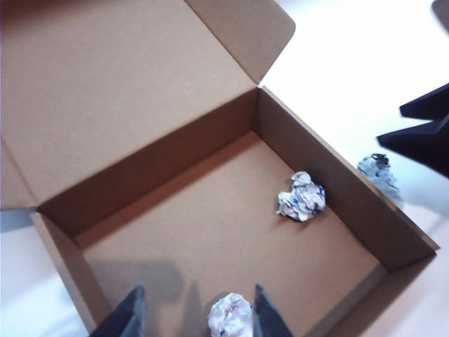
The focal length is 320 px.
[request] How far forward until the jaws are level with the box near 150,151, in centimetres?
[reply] 16
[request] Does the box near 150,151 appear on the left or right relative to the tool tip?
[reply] left
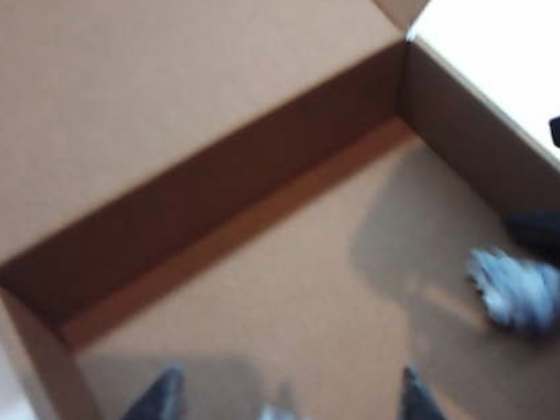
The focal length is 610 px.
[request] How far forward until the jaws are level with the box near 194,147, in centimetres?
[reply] 15
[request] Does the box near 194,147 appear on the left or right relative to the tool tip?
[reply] left
